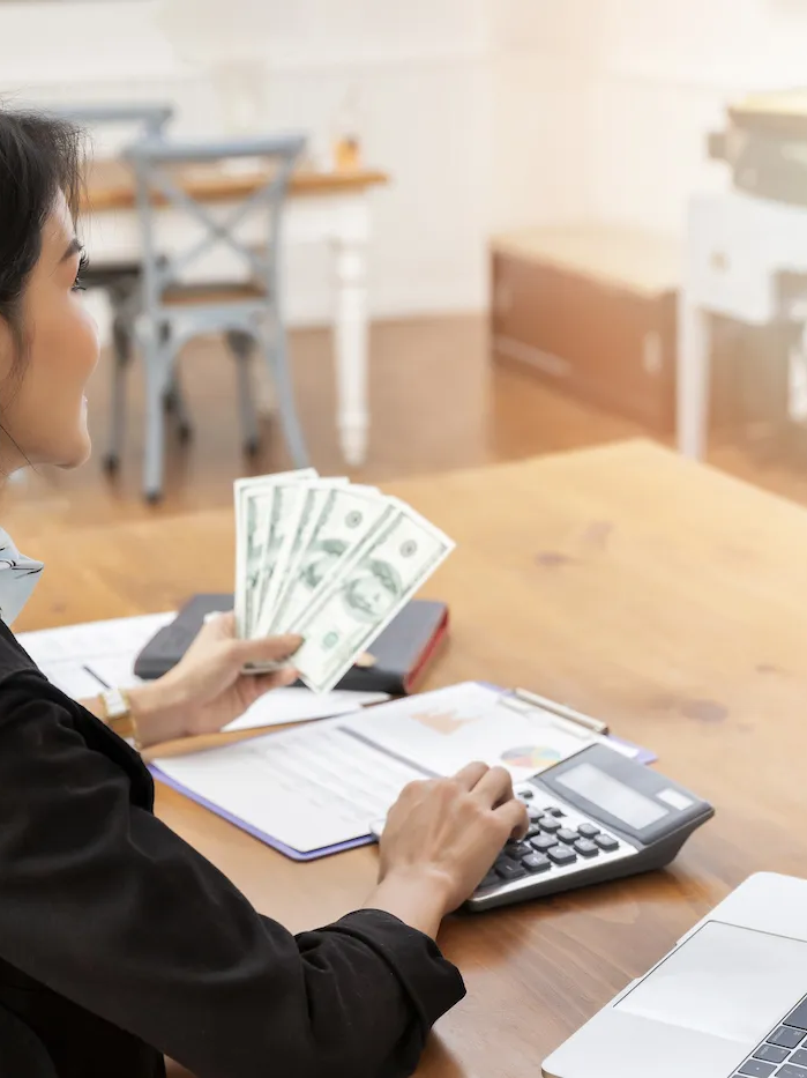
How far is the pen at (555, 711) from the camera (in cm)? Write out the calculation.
Edges: (511, 689), (609, 731)
Real span parallel to the image plane ≈ 8.4 cm
Apparent span = √((609 − 511)² + (731 − 689)²) = 107 px
Focal length ≈ 1720 px
Distance from the camera = focal length × real span / apparent span = 1720 × 8.4 / 107 = 135.0 cm
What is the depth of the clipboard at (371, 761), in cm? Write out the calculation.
Edges: (153, 771), (649, 755)
Real span parallel to the image plane ≈ 37.7 cm
Apparent span = √((649 − 153)² + (771 − 755)²) = 496 px
Distance from the camera = focal length × real span / apparent span = 1720 × 37.7 / 496 = 130.7 cm
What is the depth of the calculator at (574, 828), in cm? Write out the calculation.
Edges: (490, 869), (713, 815)
Real span parallel to the image plane ≈ 15.2 cm
Apparent span = √((713 − 490)² + (869 − 815)²) = 229 px
Distance from the camera = focal length × real span / apparent span = 1720 × 15.2 / 229 = 114.2 cm
